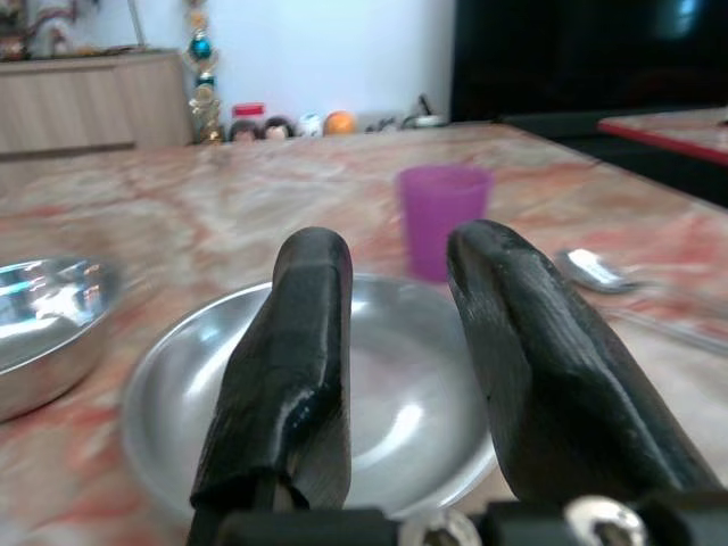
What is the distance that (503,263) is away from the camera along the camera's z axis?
74 millimetres

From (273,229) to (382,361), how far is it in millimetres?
239

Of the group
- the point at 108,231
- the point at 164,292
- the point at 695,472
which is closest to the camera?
the point at 695,472

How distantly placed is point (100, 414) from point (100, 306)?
2.98 inches

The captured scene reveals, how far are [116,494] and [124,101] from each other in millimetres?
944

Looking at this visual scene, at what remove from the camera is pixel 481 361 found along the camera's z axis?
3.32 inches

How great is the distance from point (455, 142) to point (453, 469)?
69.7 centimetres

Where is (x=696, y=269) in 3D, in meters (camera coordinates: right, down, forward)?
(0.255, -0.002, 0.351)

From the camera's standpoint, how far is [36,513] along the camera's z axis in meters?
0.186

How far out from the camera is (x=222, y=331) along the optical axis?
272 mm

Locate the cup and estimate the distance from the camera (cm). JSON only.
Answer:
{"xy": [443, 217], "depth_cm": 31.5}

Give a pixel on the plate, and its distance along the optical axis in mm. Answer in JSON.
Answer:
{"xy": [399, 399], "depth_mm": 232}

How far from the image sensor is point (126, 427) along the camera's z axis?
203 mm

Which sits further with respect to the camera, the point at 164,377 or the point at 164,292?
the point at 164,292

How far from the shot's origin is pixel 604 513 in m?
0.055

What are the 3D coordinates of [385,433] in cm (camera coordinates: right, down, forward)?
(0.9, 7.6, 21.4)

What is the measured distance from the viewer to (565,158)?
26.63 inches

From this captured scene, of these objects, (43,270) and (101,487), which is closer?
(101,487)

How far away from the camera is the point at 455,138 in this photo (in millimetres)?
835
